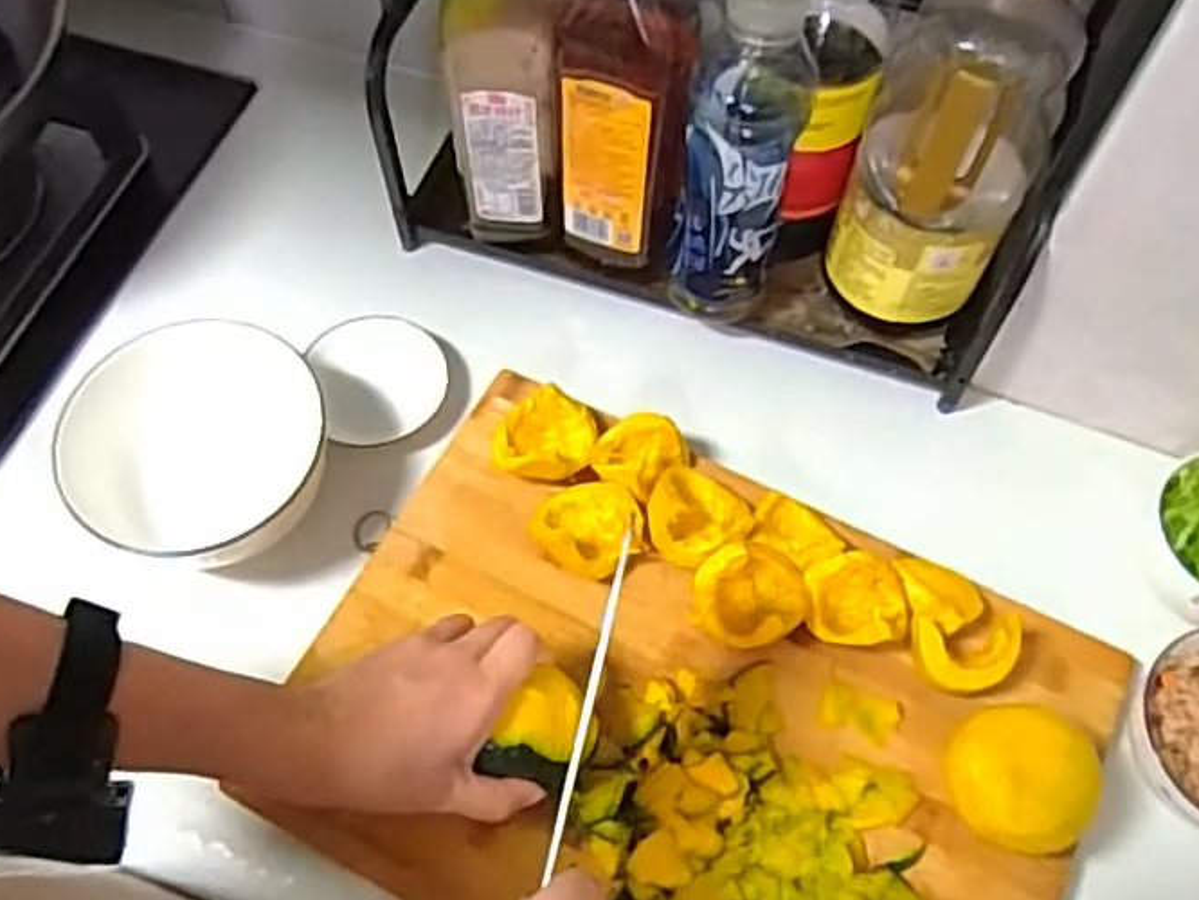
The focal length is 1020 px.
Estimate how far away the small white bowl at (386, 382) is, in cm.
67.0
